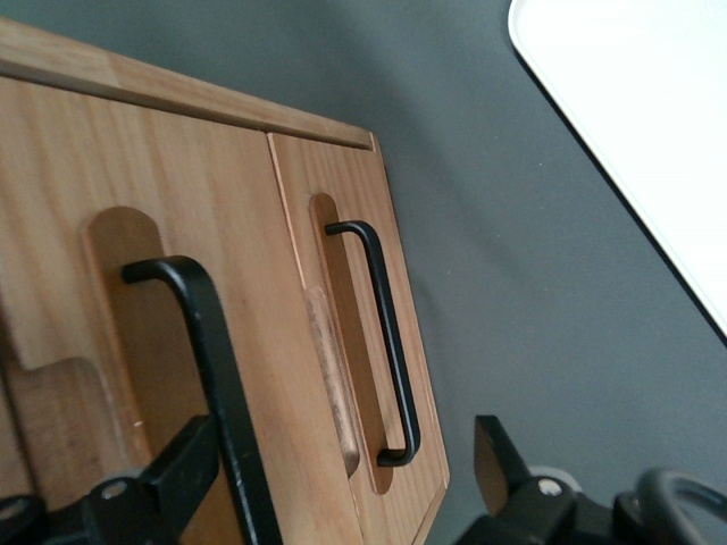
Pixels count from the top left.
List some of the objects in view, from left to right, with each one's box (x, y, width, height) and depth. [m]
wooden cabinet: [0, 22, 449, 523]; 0.159 m
white tray: [509, 0, 218, 335]; 0.309 m

